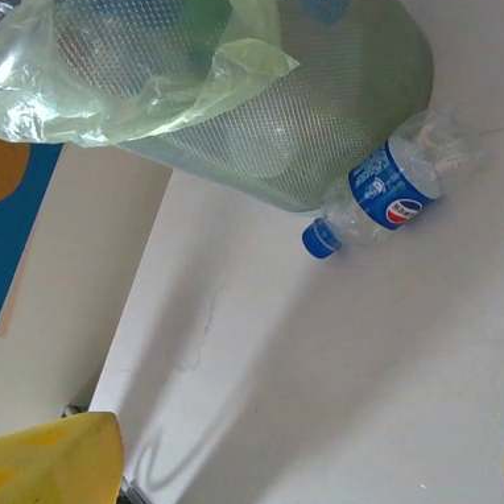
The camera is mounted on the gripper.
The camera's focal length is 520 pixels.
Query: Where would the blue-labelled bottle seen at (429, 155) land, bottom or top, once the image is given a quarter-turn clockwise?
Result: bottom
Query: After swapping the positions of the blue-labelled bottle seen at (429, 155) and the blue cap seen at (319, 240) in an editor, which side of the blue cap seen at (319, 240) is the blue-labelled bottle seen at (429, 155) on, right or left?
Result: left
